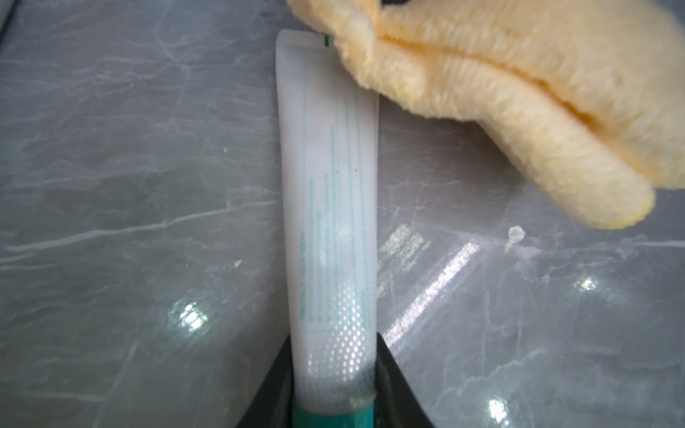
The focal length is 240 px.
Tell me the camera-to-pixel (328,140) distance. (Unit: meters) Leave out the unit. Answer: 0.098
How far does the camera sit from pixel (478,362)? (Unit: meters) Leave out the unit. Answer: 0.104
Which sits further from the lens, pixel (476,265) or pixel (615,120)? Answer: pixel (476,265)
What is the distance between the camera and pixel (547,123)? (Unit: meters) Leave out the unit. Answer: 0.070
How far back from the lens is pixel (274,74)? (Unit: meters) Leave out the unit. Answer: 0.113
